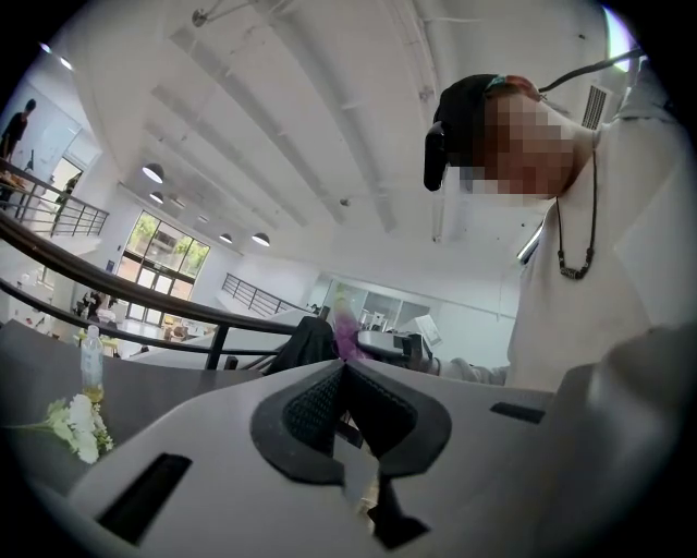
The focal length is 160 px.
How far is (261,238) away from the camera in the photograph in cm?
407.1

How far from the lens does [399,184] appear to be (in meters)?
2.630

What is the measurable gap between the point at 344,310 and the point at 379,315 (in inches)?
201.09

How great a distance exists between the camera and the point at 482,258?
2804mm

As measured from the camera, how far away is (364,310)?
5405 mm

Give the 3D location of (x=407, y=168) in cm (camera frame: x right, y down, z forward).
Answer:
(98.7, -176.5, 224.4)

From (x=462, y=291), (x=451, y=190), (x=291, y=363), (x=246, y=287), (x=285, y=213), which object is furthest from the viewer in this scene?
(x=246, y=287)

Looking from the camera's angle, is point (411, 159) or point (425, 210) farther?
point (425, 210)

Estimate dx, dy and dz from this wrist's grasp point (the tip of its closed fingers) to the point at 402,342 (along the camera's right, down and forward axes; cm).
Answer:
(7.9, 4.5, 12.7)

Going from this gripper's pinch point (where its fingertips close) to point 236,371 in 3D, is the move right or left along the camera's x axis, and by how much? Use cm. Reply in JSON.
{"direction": "left", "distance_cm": 58.8}

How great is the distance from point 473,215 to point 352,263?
2945mm

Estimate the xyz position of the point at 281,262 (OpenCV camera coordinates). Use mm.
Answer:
(-2232, -588, 5483)

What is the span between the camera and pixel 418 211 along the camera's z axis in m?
3.020

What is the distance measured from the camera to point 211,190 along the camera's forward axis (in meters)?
3.881

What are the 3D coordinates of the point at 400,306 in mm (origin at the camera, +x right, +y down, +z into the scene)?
(1679, 860, 4902)

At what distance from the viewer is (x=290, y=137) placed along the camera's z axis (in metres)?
2.404

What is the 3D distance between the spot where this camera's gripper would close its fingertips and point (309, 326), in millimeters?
936

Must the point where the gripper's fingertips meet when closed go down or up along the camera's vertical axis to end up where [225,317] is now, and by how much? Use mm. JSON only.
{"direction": "down", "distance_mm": 155}

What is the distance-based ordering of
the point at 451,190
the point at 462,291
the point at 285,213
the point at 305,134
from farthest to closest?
1. the point at 285,213
2. the point at 462,291
3. the point at 305,134
4. the point at 451,190

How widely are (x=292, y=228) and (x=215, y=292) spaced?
4.408m

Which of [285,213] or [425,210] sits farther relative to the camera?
[285,213]

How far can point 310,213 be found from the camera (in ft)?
14.916

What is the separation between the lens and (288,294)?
4.995 meters

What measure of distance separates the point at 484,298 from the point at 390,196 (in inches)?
105.87

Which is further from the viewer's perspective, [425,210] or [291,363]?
[425,210]

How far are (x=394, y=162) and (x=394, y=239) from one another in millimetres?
1957

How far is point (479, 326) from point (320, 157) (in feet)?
14.313
